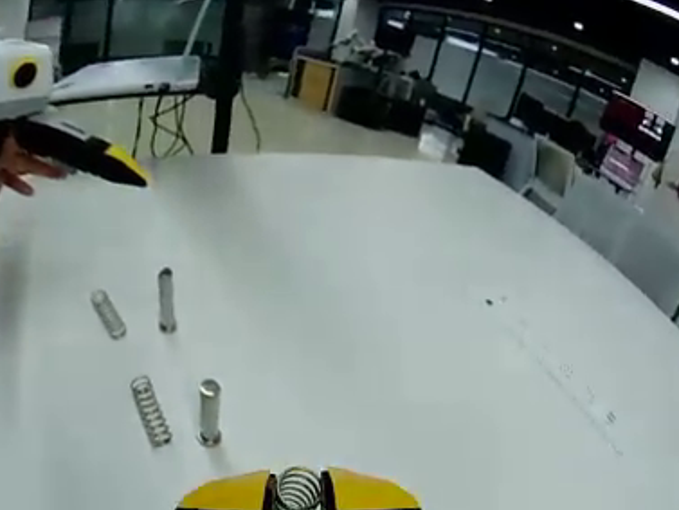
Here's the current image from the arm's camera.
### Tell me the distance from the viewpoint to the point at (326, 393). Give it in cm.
The point at (326, 393) sits about 28.0 cm away.

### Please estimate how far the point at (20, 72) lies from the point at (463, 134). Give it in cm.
roughly 515.2 cm

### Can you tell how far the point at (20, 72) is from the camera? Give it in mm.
About 189 mm from the camera.

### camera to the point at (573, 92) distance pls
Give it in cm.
Looks like 408.9 cm.

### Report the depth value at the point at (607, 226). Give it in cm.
I'd estimate 90.9 cm.

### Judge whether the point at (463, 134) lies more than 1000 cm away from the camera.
nope

